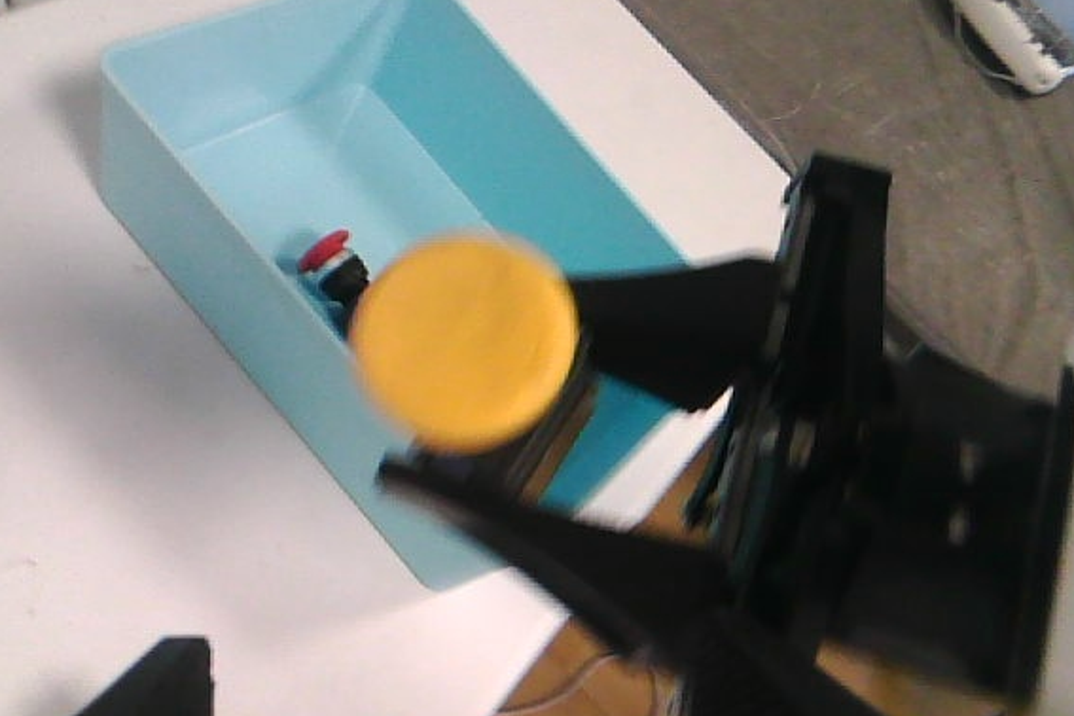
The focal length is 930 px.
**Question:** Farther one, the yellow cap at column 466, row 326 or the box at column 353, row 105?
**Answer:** the box

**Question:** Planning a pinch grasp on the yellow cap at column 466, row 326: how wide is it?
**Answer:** ~40 millimetres

